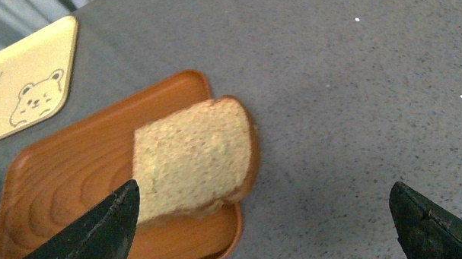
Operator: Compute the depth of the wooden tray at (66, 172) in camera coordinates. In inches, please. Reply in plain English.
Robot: 15.0 inches, roughly.
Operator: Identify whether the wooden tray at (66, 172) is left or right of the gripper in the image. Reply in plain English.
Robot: Looks like left.
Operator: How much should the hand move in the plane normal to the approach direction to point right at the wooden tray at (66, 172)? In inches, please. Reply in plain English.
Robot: You'd move 9.0 inches left and 6.9 inches down.
